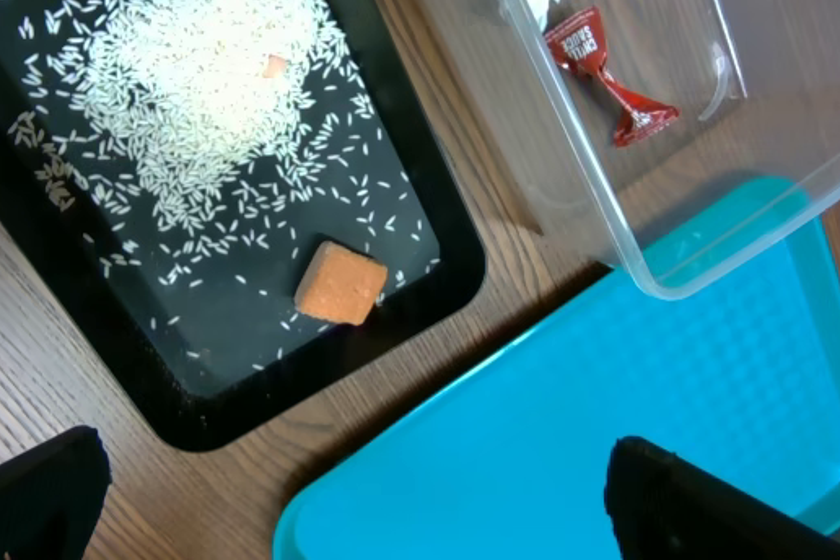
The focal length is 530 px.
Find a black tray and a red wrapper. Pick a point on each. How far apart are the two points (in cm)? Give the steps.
Black tray: pixel (210, 381), depth ≈ 29.3 cm
Red wrapper: pixel (575, 39), depth ≈ 27.7 cm
Gap across the image ≈ 26.9 cm
Depth gap = 29.3 - 27.7 = 1.6 cm
Distance = sqrt(gap across the image^2 + depth gap^2) = sqrt(26.9^2 + 1.6^2) = 26.9 cm
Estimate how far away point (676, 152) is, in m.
0.33
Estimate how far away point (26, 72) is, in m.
0.24
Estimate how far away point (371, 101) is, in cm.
27.8
